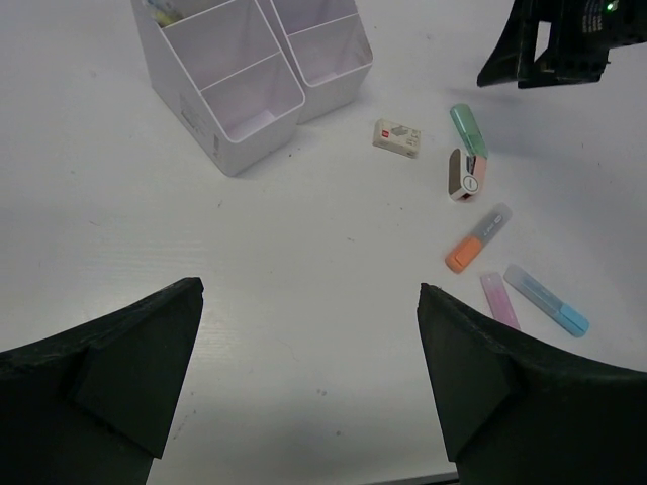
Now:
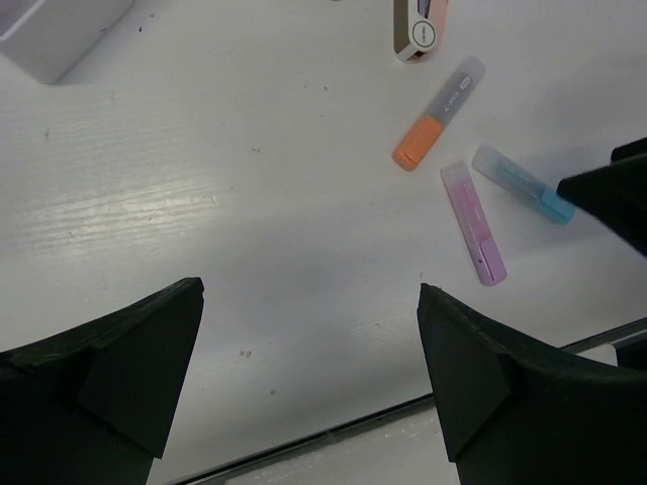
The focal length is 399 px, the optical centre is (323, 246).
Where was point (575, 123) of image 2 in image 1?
[583, 262]
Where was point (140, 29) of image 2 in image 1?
[289, 155]
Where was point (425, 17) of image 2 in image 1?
[471, 174]
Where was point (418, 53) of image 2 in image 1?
[465, 195]
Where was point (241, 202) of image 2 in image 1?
[335, 272]
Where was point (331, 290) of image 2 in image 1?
[393, 353]
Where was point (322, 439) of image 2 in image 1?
out of view
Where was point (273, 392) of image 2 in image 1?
[338, 433]
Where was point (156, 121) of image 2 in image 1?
[288, 209]
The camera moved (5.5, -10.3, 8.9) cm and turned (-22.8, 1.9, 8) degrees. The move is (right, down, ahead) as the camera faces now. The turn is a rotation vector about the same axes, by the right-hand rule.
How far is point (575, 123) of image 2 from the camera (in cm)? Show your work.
In image 1: (583, 262)
Lens distortion: small
Without the rotation = (583, 262) rotated by (22.8, -1.9, -8) degrees = (574, 59)
Disparity in y = 59 − 123 = -64 px
Pixels from centre = 59 − 246 = -187 px
Depth = (focal length × move down − pixels from centre × move ahead) ÷ disparity = (399 × (-10.3) − (-187) × 8.9) ÷ (-64) = (-4109.7 − (-1664.3)) ÷ (-64) = -2445.4 ÷ (-64) = 38.2 cm
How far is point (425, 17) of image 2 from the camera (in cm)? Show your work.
In image 1: (471, 174)
Lens distortion: small
Without the rotation = (471, 174) rotated by (22.8, -1.9, -8) degrees = (456, -35)
Disparity in y = -35 − 17 = -52 px
Pixels from centre = -35 − 246 = -281 px
Depth = (focal length × move down − pixels from centre × move ahead) ÷ disparity = (399 × (-10.3) − (-281) × 8.9) ÷ (-52) = (-4109.7 − (-2500.9)) ÷ (-52) = -1608.8 ÷ (-52) = 30.9 cm
